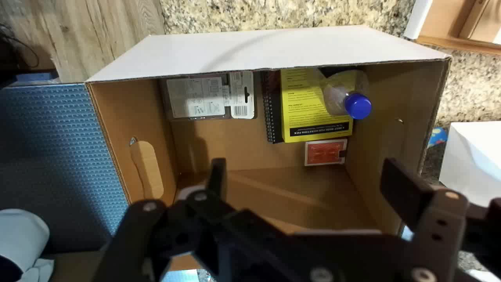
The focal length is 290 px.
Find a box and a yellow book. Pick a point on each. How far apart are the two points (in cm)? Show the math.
Box: pixel (322, 196), depth ≈ 57.6 cm
Yellow book: pixel (308, 123), depth ≈ 57.9 cm
Offset in the image plane ≈ 14.8 cm
Depth offset = 57.9 − 57.6 = 0.3 cm
Total distance = √(offset in the image plane² + depth offset²) = √(14.8² + 0.3²) = 14.8 cm
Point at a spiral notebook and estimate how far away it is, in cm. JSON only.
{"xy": [272, 93], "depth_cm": 56.1}
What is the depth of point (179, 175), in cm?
64.6
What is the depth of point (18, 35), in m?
1.246
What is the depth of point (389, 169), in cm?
15.2
